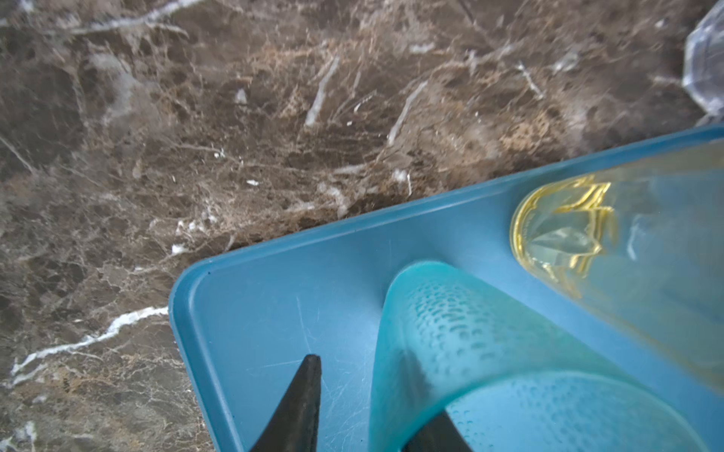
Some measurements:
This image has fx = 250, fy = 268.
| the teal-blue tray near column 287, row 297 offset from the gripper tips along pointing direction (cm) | 7.4 |
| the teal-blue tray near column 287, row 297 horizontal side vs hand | left |
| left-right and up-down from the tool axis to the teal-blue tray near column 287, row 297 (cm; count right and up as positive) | (-4.7, -3.1) |
